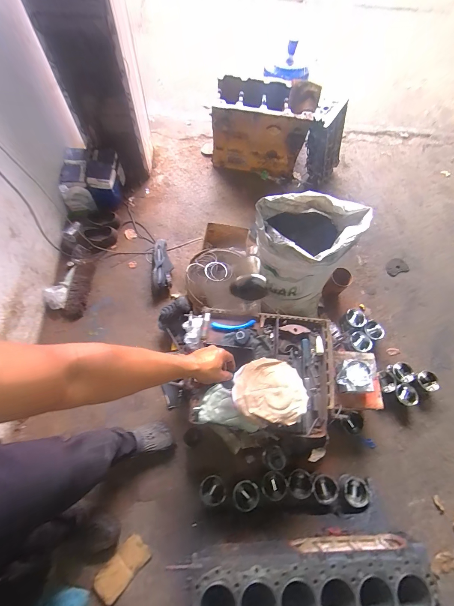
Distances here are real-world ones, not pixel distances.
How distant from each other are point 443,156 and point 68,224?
2344 millimetres

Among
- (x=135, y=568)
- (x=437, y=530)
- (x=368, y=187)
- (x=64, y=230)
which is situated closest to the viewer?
(x=135, y=568)

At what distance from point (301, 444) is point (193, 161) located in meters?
1.655

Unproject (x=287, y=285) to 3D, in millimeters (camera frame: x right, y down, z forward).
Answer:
(239, -70, 1078)

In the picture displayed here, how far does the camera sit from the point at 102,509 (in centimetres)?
100.5

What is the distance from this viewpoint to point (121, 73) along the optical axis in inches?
45.89

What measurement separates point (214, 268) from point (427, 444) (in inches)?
46.53

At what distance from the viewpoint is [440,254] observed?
5.091 feet

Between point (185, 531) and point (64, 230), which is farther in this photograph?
point (64, 230)

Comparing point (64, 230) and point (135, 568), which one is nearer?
point (135, 568)

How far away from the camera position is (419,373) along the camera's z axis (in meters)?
1.211

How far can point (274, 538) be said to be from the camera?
894 millimetres

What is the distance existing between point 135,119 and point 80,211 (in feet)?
1.802

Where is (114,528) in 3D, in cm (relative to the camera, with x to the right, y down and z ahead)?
(-39.6, 79.3, 96.3)

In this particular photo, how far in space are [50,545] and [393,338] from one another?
1568 mm

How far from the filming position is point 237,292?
2.412 feet

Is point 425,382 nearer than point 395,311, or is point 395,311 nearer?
point 425,382

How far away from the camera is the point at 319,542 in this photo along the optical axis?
0.859 m

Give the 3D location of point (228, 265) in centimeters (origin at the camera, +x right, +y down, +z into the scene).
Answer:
(0.8, -15.2, 112.5)

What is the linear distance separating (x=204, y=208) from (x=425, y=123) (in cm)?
170.5

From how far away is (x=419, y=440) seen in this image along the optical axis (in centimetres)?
117.5

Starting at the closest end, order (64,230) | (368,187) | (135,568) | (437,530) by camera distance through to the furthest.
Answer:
(135,568)
(437,530)
(64,230)
(368,187)

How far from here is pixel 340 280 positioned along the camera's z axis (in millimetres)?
1271
